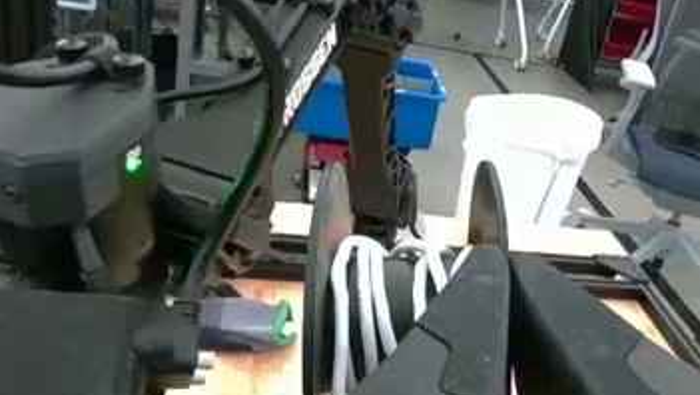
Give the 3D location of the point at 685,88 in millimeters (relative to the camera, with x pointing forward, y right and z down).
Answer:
(2237, 1246, -403)

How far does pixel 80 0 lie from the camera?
2.319 metres

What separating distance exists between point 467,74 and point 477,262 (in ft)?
14.542

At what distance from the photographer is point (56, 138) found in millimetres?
223

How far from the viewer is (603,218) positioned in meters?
2.618

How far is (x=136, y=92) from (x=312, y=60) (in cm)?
18.3

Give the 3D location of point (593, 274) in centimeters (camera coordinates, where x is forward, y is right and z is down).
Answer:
(84.4, 33.0, 10.5)

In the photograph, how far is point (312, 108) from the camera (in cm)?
218.9

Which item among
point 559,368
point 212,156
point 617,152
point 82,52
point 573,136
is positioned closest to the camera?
point 559,368

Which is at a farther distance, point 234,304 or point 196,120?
point 234,304

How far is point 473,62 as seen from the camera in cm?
466.6

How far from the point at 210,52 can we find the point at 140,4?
0.556 m

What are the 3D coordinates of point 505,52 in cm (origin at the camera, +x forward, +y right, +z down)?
(500.2, 124.5, -115.5)

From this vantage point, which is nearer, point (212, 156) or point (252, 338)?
point (212, 156)

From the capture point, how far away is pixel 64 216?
227 millimetres

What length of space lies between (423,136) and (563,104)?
481 mm

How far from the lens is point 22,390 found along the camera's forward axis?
203mm

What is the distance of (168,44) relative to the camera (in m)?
2.763

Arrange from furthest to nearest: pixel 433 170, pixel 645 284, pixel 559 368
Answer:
pixel 433 170 > pixel 645 284 > pixel 559 368

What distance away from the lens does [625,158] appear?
2.231m

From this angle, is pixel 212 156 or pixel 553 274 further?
pixel 212 156

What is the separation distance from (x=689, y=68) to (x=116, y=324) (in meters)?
2.460
